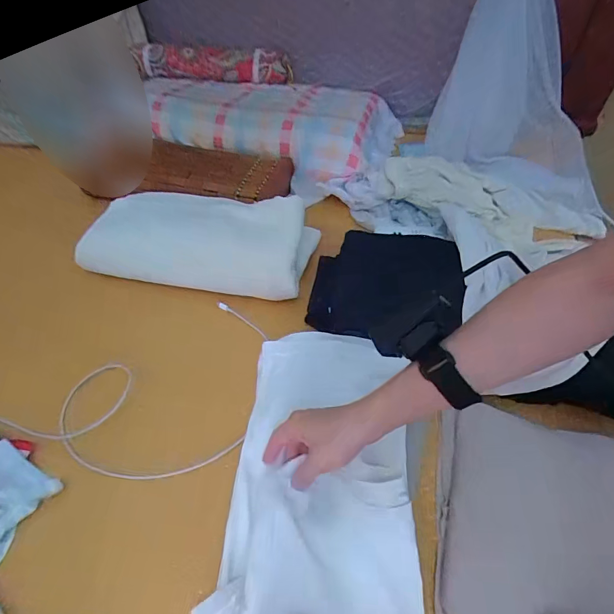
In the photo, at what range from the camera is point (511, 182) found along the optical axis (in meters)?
0.776

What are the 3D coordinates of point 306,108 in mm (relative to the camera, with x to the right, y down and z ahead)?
(-1, -408, 790)

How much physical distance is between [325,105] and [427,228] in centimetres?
35.8

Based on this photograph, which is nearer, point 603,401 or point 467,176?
point 603,401

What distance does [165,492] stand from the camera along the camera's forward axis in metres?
0.432

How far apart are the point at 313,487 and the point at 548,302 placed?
269mm

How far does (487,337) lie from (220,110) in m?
0.703

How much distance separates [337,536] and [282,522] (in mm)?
53

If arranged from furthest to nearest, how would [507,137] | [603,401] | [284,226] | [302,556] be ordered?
[507,137]
[284,226]
[603,401]
[302,556]

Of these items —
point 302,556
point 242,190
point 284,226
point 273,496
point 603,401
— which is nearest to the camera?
point 302,556

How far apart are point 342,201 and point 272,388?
413 mm

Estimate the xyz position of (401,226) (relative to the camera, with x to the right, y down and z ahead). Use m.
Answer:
(0.171, -0.145, 0.692)

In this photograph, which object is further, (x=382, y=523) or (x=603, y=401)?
(x=603, y=401)

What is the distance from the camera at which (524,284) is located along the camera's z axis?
0.292 metres

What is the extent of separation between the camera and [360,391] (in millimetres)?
481

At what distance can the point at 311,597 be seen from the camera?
1.111 feet

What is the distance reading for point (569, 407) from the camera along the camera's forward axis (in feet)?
1.625

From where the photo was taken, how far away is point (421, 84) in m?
0.865

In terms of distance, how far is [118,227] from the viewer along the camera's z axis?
1.948 feet

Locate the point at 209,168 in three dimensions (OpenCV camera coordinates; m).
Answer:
(-0.181, -0.257, 0.712)

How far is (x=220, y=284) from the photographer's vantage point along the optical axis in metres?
0.599

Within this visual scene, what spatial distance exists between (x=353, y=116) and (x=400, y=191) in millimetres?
211

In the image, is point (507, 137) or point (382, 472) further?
point (507, 137)
